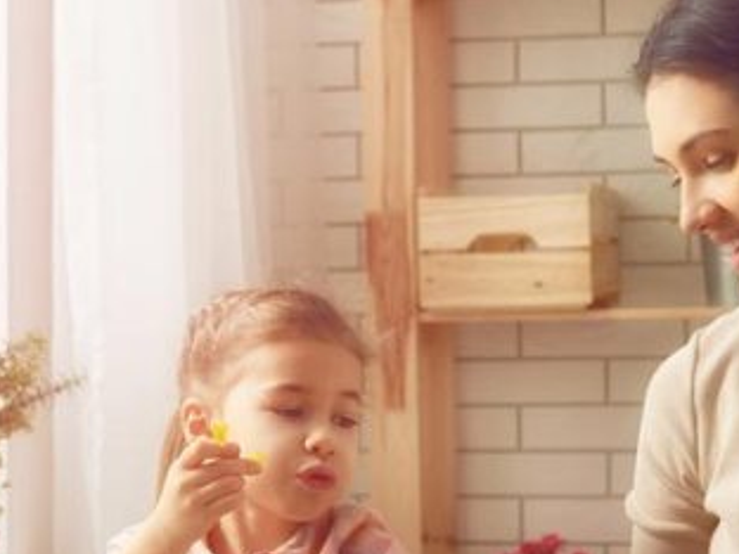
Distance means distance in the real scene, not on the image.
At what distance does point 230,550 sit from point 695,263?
7.02ft

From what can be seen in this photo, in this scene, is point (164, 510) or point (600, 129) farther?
point (600, 129)

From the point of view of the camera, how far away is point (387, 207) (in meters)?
4.09

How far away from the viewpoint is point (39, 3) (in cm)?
368

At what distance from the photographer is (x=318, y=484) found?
227cm

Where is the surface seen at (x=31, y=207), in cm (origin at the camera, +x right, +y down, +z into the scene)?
(-60, -12, 364)

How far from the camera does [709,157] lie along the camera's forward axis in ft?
7.07

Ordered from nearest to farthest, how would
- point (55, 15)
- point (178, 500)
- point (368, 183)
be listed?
point (178, 500) < point (55, 15) < point (368, 183)

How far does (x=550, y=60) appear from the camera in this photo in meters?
4.36

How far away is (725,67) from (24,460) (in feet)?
6.17

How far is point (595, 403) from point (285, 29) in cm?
105

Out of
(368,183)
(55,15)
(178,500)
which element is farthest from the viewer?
(368,183)

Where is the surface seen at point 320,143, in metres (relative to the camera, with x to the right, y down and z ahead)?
(-0.11, -0.30, 4.46)

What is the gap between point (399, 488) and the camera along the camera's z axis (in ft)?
13.5

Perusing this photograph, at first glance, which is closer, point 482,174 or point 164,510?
point 164,510

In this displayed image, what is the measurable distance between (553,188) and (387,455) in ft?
2.31

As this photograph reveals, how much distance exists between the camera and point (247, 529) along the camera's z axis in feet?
7.76

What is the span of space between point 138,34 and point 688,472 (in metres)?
1.52

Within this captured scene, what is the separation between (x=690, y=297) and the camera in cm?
430

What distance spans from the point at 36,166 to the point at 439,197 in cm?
83

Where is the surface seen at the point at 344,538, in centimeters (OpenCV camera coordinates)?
(-3, 30, 233)

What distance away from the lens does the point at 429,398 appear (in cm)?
428

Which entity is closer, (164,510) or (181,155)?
(164,510)
